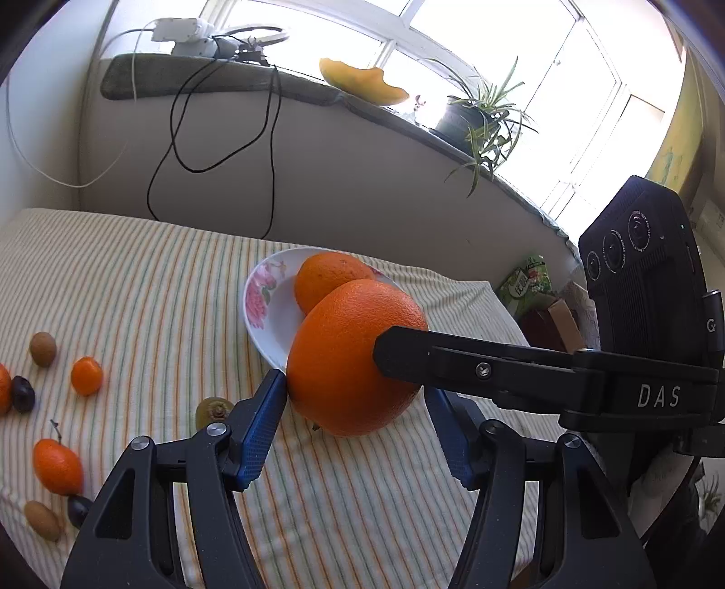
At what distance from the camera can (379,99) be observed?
39.1cm

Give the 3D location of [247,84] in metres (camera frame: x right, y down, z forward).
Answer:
(-0.164, -0.324, 0.300)

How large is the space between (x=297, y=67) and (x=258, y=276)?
1.113 m

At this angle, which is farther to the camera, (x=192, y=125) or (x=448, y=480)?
(x=192, y=125)

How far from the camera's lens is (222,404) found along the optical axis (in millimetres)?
143

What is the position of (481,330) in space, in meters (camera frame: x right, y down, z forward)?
(0.184, 0.043, 0.382)

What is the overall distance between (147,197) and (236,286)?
337 mm

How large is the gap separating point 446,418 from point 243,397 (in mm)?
148

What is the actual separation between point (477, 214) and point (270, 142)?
487mm

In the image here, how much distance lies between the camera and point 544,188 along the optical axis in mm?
1526

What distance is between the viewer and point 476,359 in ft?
0.219

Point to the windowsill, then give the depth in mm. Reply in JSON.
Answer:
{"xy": [253, 79], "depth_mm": 296}

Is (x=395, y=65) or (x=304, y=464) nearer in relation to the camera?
(x=304, y=464)

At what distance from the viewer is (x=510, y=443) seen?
6.3 cm

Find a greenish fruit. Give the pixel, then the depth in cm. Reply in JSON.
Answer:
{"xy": [212, 411], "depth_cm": 13.7}

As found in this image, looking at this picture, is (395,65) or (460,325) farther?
(395,65)

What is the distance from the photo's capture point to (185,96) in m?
0.268

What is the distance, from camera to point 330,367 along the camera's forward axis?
0.300 ft

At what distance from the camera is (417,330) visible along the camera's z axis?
0.081 meters
